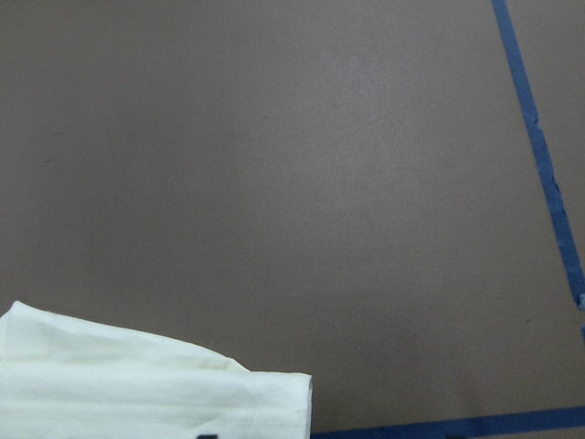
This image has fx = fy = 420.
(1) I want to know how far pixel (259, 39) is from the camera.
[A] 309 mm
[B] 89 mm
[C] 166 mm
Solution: A
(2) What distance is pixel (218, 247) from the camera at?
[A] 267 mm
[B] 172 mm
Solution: A
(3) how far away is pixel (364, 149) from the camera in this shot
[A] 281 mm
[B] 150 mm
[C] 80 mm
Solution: A
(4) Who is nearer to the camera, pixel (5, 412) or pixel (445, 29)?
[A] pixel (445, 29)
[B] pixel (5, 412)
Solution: B
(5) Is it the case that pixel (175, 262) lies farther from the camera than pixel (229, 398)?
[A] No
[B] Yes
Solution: B
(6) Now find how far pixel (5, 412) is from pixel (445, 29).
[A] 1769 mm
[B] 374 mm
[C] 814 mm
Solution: B
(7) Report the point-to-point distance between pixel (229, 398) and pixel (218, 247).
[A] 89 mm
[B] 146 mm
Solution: A
